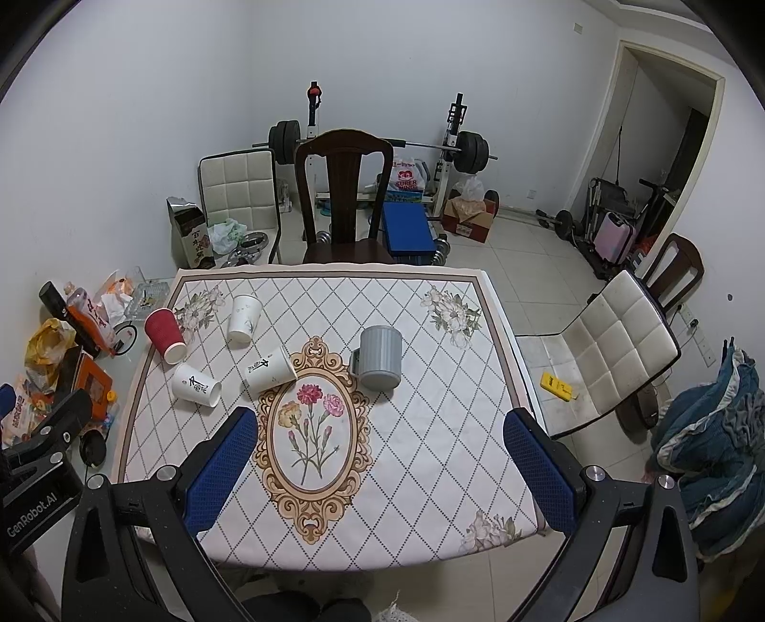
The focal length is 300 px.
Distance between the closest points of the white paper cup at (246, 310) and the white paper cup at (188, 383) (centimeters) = 10 cm
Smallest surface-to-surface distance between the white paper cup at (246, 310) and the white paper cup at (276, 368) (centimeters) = 8 cm
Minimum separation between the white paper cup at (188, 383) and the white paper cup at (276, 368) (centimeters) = 6 cm
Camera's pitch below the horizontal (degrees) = 49 deg
